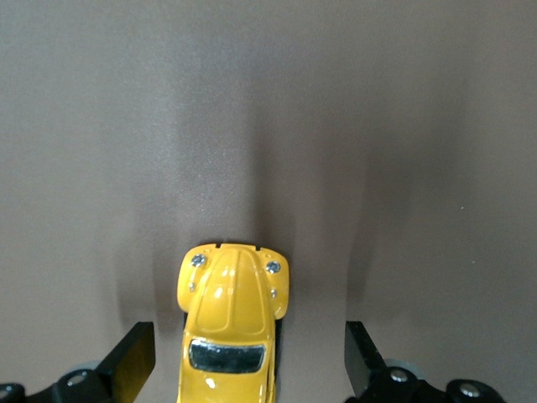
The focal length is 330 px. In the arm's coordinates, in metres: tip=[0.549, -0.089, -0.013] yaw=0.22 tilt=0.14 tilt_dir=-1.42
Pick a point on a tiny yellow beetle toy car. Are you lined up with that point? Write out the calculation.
Tiny yellow beetle toy car: at (231, 323)
Spot straight below the gripper: (250, 328)
Offset right in the image: about -0.004 m
Offset up in the image: about 0.023 m
Image right, in the arm's axes = (cos(yaw), sin(yaw)) = (cos(0.22), sin(0.22)) = (0.976, 0.218)
Image up, in the arm's axes = (-sin(yaw), cos(yaw)) = (-0.218, 0.976)
Move = offset right * image right + offset up * image up = -0.004 * (0.976, 0.218) + 0.023 * (-0.218, 0.976) = (-0.009, 0.022) m
New position = tip + move = (0.549, -0.089) + (-0.009, 0.022) = (0.540, -0.067) m
Distance to move = sqrt((-0.009)^2 + 0.022^2) = 0.024 m
Lined up (within 0.02 m)? 0.024 >= 0.02, so no
